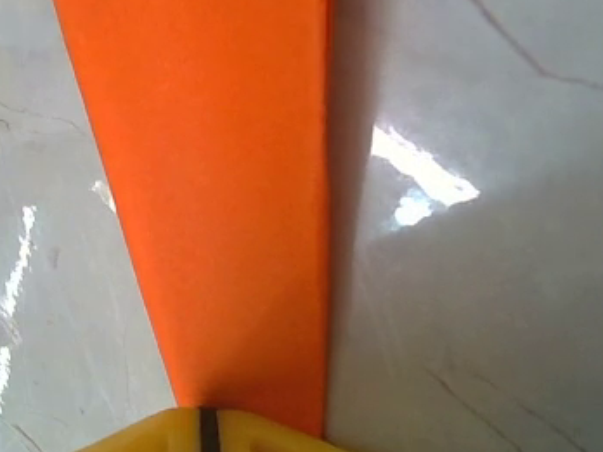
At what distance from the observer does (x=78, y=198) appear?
3.82 inches

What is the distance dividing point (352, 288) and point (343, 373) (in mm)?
11

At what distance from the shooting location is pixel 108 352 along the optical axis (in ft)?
0.347

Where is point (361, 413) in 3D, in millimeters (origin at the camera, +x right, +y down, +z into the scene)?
(6, 21, 79)

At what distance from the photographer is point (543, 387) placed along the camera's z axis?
0.065 m

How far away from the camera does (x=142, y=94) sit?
0.255 feet

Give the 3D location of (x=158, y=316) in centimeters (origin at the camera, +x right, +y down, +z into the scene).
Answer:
(-1.9, 1.2, 9.0)

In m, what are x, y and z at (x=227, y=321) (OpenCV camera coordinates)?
(-0.009, 0.012, 0.083)

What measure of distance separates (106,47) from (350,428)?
0.053 metres

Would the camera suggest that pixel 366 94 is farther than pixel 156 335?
No

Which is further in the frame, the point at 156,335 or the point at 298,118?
the point at 156,335

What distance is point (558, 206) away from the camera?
59mm

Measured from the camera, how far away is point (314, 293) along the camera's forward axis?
77 mm

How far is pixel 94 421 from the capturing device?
11.6cm

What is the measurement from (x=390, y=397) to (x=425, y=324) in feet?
0.035

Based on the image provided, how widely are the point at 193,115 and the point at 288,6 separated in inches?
0.67

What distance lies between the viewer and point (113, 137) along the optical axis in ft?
0.274

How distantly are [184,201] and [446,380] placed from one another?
3.5 cm

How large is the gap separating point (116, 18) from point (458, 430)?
0.058 meters

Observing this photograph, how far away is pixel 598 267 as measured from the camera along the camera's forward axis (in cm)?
5.9
